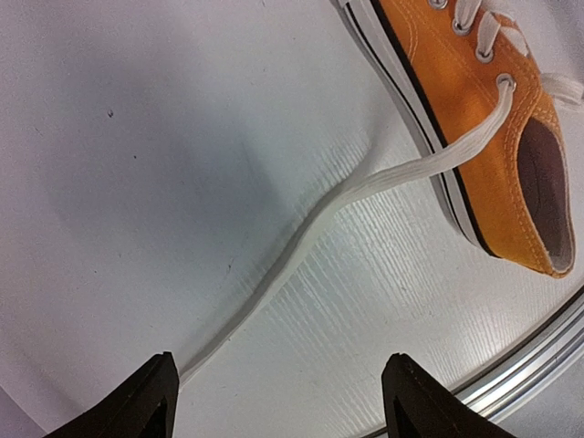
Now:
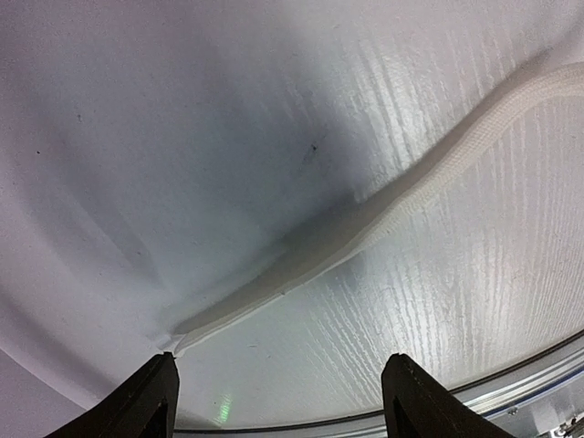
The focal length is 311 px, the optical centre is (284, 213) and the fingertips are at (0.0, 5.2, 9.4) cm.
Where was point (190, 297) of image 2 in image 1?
[182, 349]
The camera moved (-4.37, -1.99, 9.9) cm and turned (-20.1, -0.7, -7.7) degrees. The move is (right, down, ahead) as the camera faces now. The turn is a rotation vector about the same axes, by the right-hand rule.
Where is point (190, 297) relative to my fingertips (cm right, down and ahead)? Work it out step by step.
Match in image 1: (182, 349)
Lens distortion: too large to triangulate
Depth by eye ≈ 12.4 cm
Right of the camera ≈ -4.0 cm
Down from the camera ≈ 3.5 cm
Offset = (right, down, depth) - fingertips = (-4.0, 3.5, 12.4) - (0.0, 5.2, 9.4) = (-4.0, -1.7, 3.0) cm
Between the fingers? no
